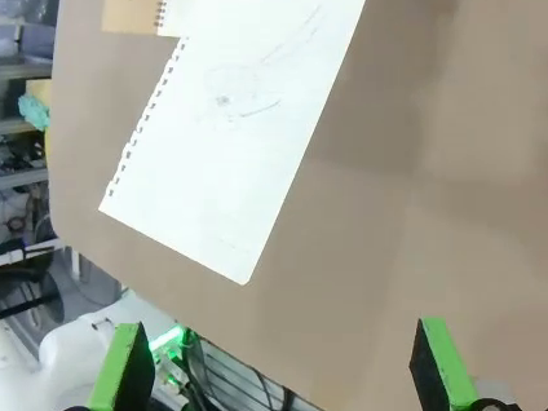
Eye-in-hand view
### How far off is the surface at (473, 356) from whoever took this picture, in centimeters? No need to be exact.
36 cm.

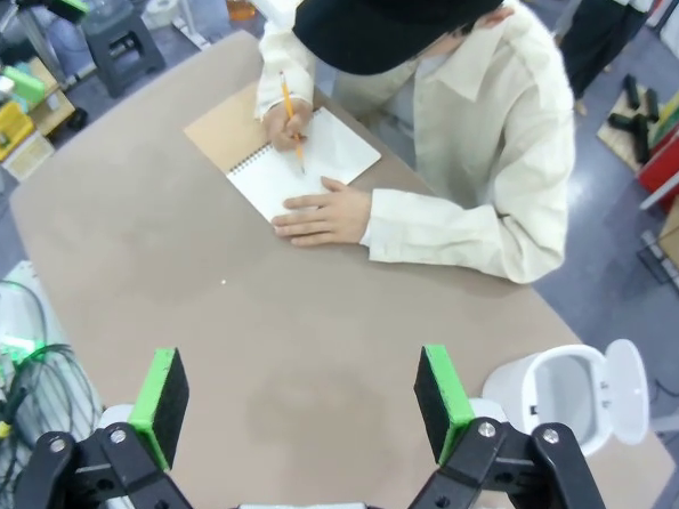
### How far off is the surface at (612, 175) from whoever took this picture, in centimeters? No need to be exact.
175 cm.

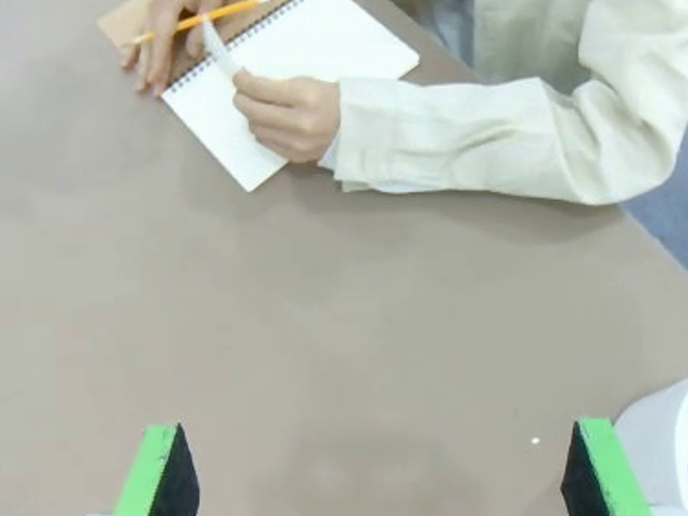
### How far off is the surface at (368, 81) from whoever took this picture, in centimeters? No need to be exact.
54 cm.

